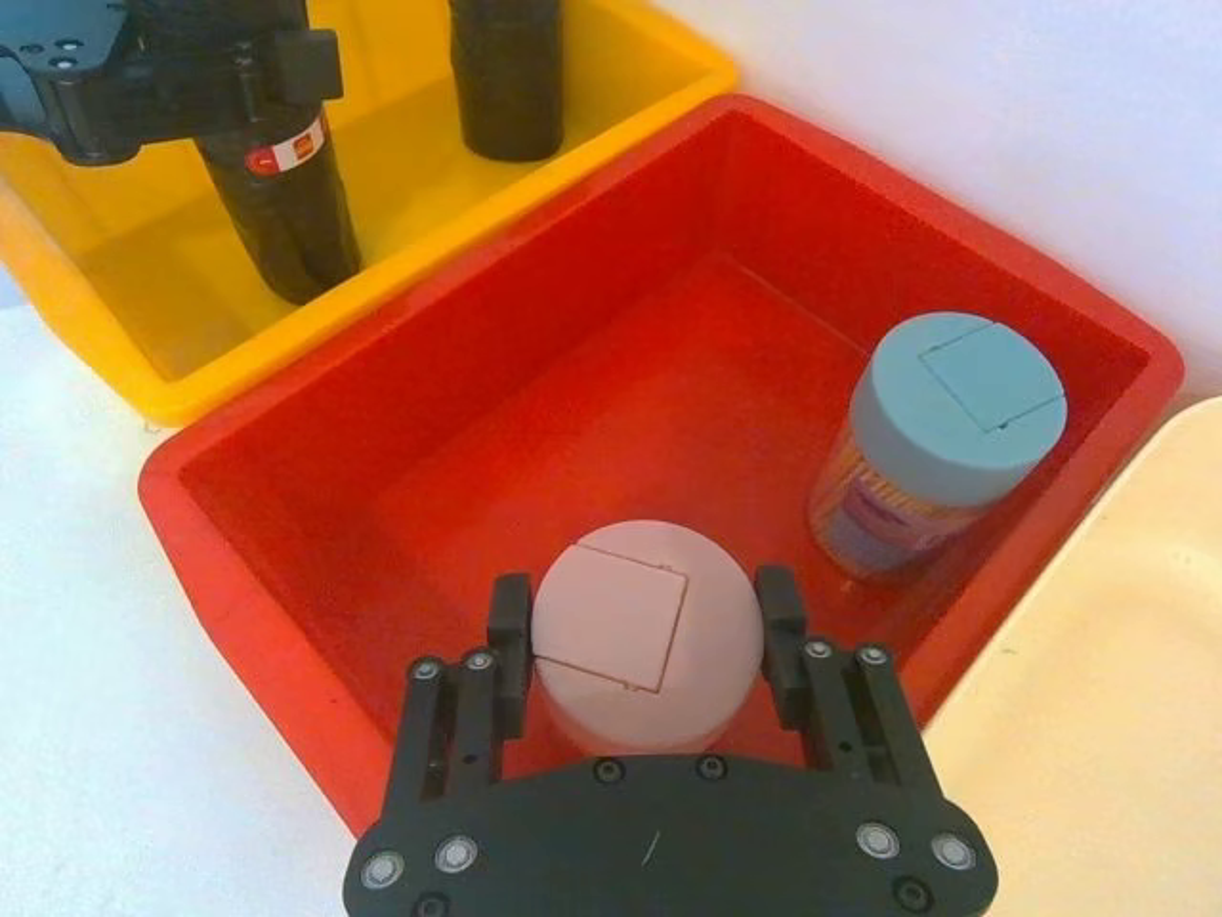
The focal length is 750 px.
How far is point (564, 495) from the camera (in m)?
0.26
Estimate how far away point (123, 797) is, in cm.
21.9
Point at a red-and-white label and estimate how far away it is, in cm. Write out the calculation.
Position in the image: (270, 161)
Opposite edges: (250, 169), (328, 132)
Apparent size = √((328 - 250)² + (169 - 132)²) = 86 px
True size ≈ 2.8 cm
Distance from the camera = focal length · true size / apparent size = 750 · 2.8 / 86 = 24.4 cm
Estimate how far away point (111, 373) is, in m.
0.20
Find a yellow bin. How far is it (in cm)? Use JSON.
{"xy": [125, 253], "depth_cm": 30.9}
